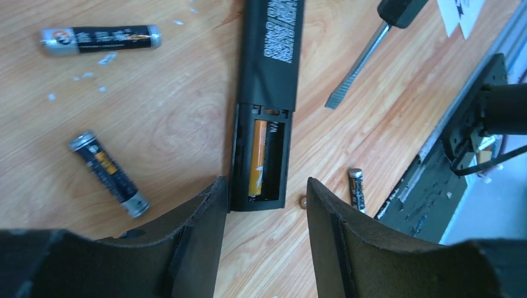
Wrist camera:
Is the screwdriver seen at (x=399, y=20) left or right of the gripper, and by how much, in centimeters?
Best guess: 4.7 centimeters to the right.
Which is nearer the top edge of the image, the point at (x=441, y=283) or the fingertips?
The fingertips are closer to the top edge than the point at (x=441, y=283).
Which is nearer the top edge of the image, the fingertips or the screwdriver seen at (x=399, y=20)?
The screwdriver seen at (x=399, y=20) is closer to the top edge than the fingertips.
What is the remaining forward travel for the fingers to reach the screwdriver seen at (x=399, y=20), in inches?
0.5 inches in the pointing direction.
